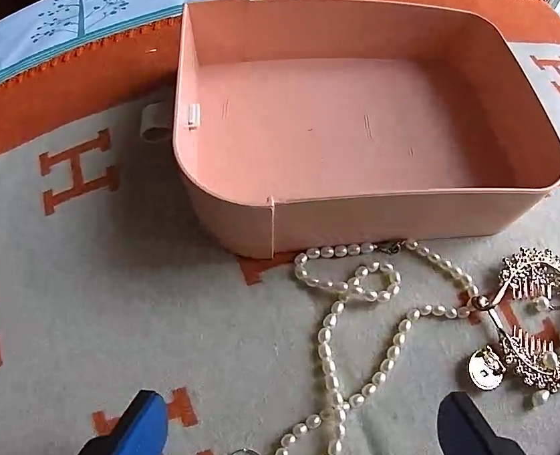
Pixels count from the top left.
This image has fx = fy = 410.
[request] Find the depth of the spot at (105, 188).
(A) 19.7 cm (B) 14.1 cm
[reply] (A)
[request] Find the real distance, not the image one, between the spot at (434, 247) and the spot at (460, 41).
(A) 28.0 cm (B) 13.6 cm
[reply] (B)
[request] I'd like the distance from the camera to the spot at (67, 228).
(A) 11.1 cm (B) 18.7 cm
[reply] (B)
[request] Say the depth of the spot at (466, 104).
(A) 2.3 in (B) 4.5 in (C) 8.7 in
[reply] (C)
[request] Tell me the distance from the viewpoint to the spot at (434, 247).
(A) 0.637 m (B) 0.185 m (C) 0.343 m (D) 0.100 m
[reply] (B)
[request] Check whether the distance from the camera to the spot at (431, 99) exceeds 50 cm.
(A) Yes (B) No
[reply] (B)
